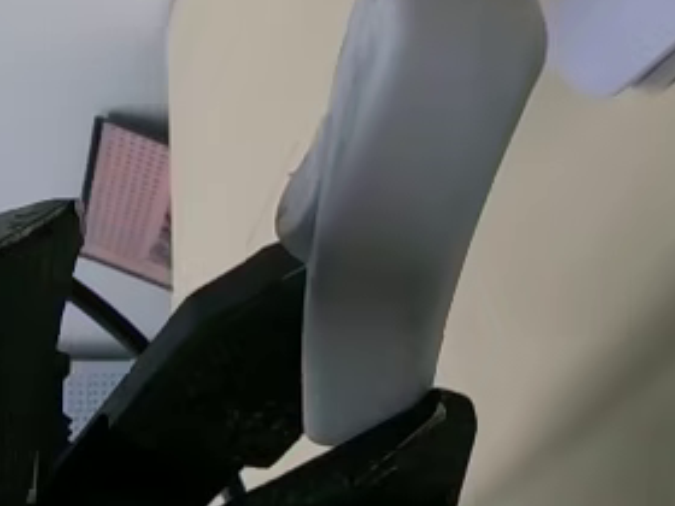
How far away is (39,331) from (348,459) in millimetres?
37

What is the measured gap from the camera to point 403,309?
0.100 meters

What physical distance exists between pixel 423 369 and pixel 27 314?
4.2 centimetres

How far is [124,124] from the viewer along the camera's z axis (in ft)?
2.910

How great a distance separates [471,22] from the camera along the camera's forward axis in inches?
3.31

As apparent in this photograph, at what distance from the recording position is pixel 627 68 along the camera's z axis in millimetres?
182

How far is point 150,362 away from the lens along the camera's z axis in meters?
0.143

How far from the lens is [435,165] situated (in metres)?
0.092

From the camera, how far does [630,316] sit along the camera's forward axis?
0.698 feet

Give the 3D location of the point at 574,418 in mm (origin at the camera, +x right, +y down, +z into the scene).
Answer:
(56, 39, 232)

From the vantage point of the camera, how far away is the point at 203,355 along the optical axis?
5.40 inches

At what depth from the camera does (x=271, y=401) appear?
14.5 centimetres

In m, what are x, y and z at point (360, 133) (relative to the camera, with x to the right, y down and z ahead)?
(0.002, -0.011, 0.090)

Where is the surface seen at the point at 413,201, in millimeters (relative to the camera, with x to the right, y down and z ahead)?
(7, -5, 94)

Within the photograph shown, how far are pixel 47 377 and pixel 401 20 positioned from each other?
49mm

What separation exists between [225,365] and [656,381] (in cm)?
10.6

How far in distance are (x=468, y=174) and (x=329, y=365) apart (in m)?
0.027
